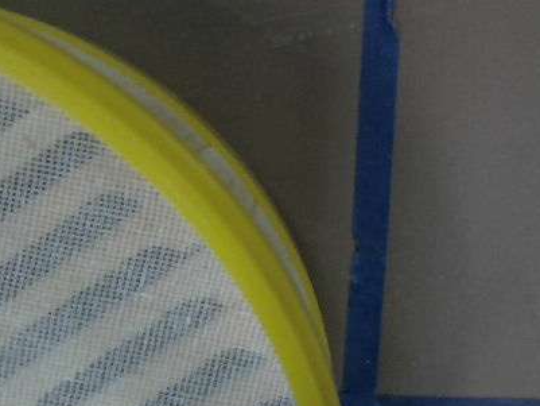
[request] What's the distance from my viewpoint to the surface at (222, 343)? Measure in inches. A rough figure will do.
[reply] 6 inches
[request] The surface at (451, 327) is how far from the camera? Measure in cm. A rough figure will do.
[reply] 18 centimeters
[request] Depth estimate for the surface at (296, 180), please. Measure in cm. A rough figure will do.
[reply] 17 centimeters
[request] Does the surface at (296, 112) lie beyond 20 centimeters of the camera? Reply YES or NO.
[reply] NO
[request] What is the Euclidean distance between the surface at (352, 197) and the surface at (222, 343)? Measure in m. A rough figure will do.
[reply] 0.05 meters
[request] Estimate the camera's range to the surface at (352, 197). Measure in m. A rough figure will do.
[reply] 0.17 meters
